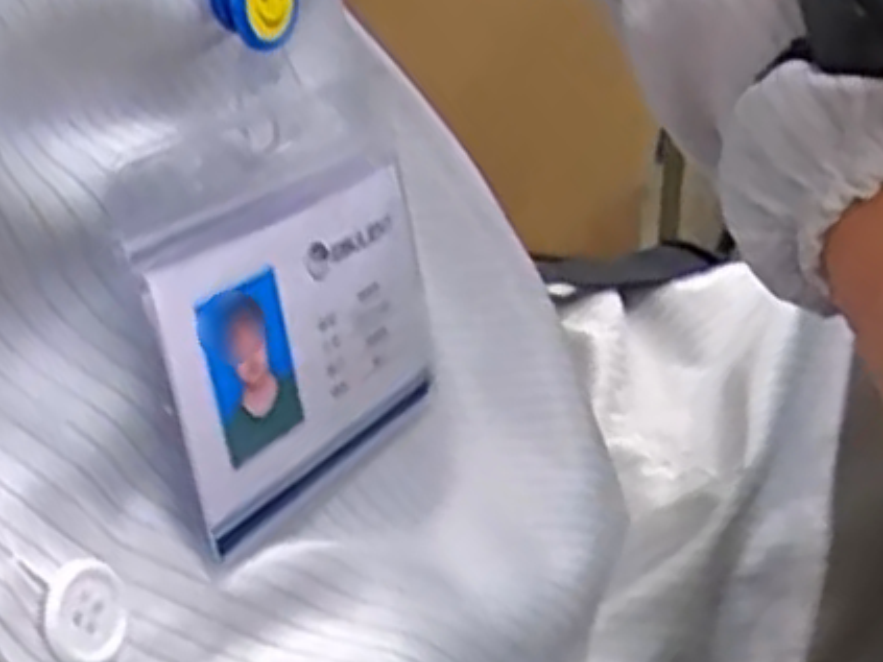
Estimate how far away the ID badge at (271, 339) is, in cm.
28.1
